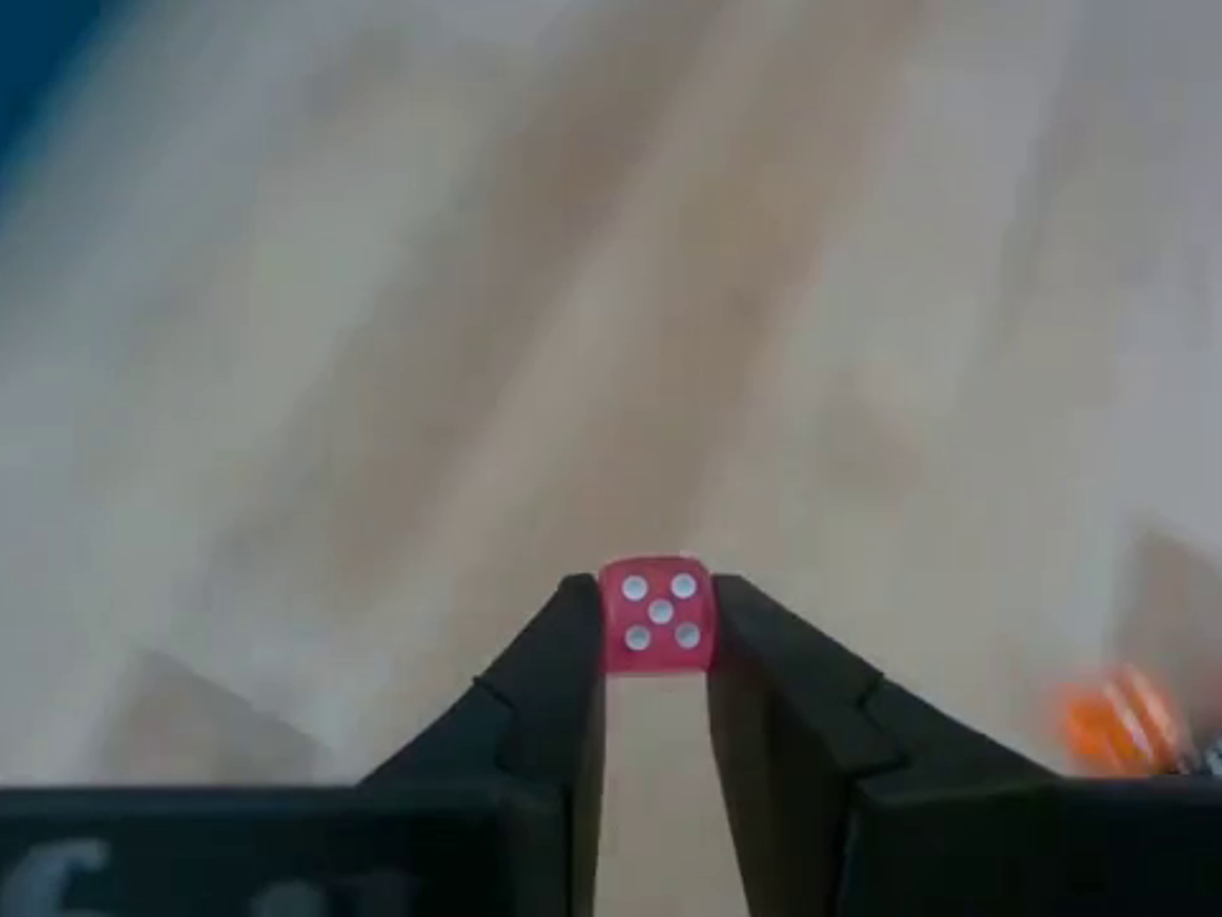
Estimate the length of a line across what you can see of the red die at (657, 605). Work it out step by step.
Physical span: about 1.4 cm
Edge pixels: (655, 559), (662, 674)
Span in the image = sqrt((662 - 655)^2 + (674 - 559)^2) = 115 px
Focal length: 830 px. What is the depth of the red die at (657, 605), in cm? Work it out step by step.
Depth = focal length * physical span / span in the image = 830 * 1.4 / 115 = 10.1 cm
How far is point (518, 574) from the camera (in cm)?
16.3
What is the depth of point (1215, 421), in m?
0.189
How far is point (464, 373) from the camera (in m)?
0.177
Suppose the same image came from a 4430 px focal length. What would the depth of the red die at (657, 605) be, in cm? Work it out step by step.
Depth = focal length * physical span / span in the image = 4430 * 1.4 / 115 = 53.9 cm
